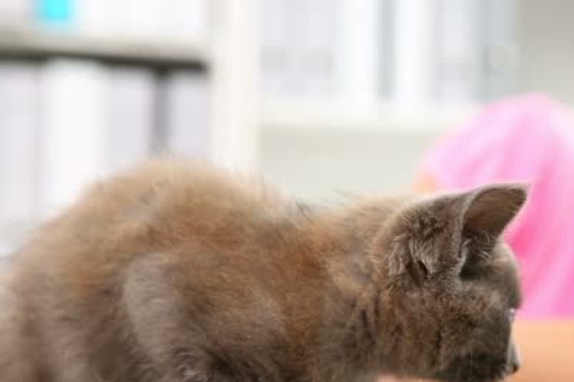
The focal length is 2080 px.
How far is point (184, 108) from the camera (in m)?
1.49
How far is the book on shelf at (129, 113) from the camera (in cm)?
147.6
